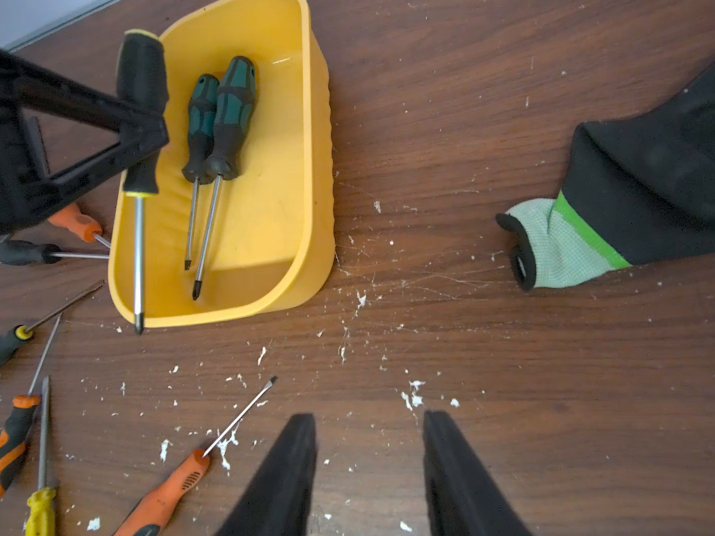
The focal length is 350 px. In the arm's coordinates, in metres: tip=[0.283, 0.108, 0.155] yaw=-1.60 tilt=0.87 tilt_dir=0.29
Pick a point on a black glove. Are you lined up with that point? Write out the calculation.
Black glove: at (699, 168)
Going straight down, the gripper lands at: (441, 402)
Error right in the image ≈ 0.147 m
Error up in the image ≈ 0.113 m
Image right, in the arm's axes = (cos(yaw), sin(yaw)) = (cos(-1.60), sin(-1.60)) = (-0.029, -1.000)
Image up, in the arm's axes = (-sin(yaw), cos(yaw)) = (1.000, -0.029)
Move = error right × image right + error up × image up = 0.147 × (-0.029, -1.000) + 0.113 × (1.000, -0.029) = (0.109, -0.150) m
New position = tip + move = (0.283, 0.108) + (0.109, -0.150) = (0.392, -0.042) m
Length of the move = √(0.109² + (-0.150)²) = 0.185 m
Lined up (within 0.02 m)? 0.185 ≥ 0.02, so no
